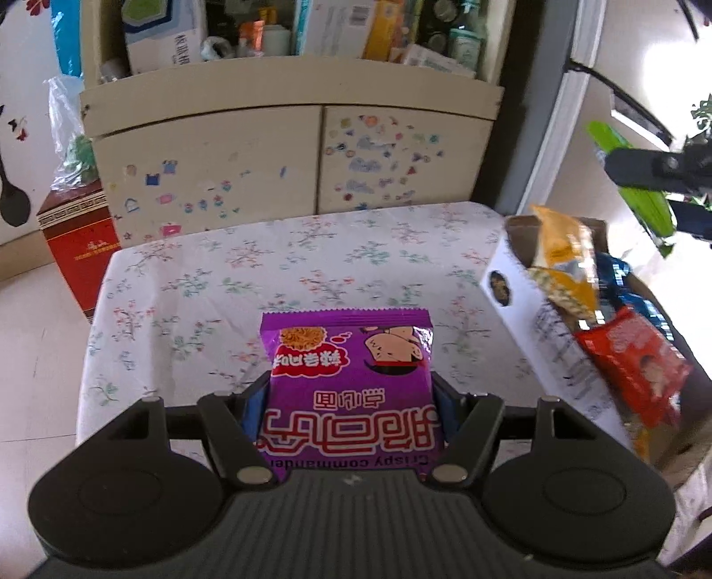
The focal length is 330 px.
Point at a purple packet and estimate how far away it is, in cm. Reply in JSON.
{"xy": [349, 387], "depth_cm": 12.3}
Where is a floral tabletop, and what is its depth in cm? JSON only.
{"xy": [266, 276], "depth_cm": 32.4}
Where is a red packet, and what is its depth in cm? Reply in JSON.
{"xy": [631, 364], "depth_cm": 17.4}
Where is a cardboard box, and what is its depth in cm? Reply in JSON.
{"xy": [547, 348], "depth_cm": 24.3}
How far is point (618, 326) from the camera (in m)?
0.202
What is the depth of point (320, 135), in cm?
34.6
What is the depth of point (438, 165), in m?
0.433
